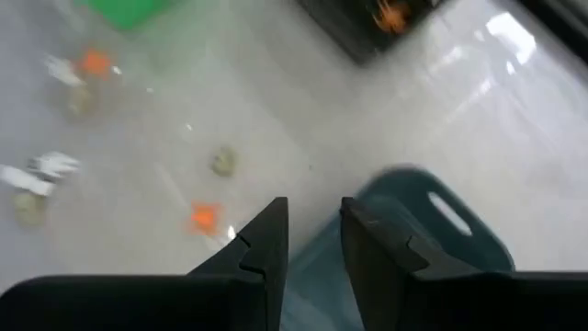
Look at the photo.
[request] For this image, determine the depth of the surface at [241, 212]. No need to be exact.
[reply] That's 23 centimeters.
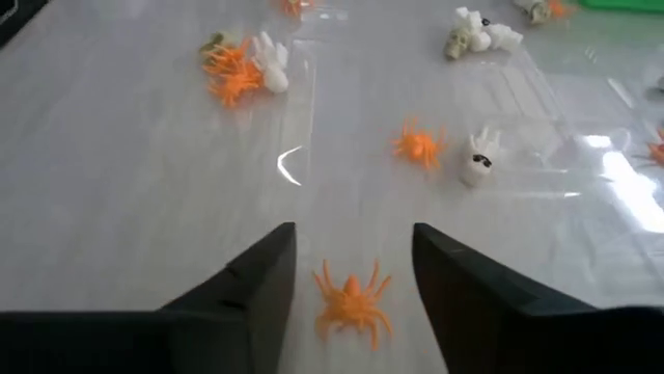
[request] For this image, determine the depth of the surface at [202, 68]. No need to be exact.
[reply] That's 20 centimeters.
